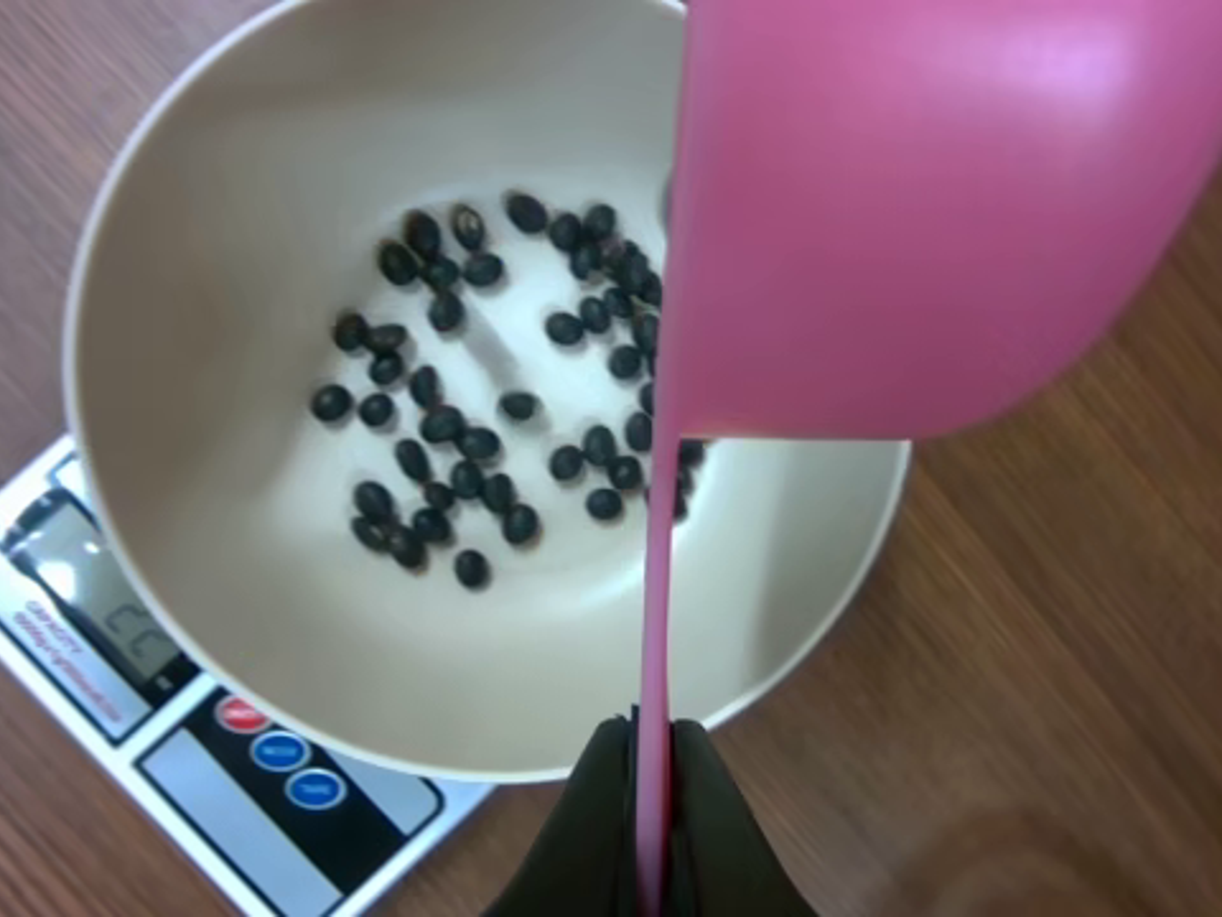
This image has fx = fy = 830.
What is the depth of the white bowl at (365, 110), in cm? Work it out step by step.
Actual size: about 12.9 cm
Edges: (68, 356), (632, 395)
Apparent size = sqrt((632 - 68)^2 + (395 - 356)^2) = 565 px
Depth = focal length * actual size / apparent size = 830 * 12.9 / 565 = 19.0 cm
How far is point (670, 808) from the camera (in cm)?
7.4
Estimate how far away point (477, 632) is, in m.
0.211
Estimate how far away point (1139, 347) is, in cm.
30.5
